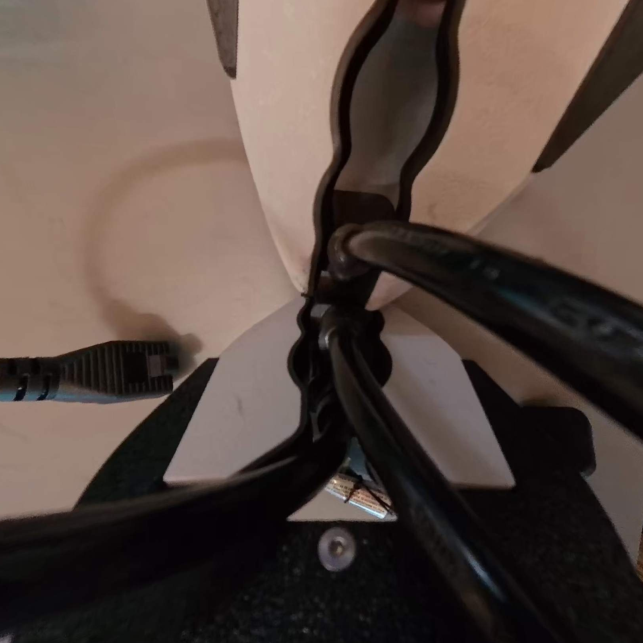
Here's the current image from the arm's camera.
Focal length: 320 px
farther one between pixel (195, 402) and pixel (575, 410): pixel (575, 410)
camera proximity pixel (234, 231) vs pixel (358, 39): pixel (358, 39)
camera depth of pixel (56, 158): 16.0 centimeters
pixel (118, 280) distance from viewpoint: 17.3 centimeters
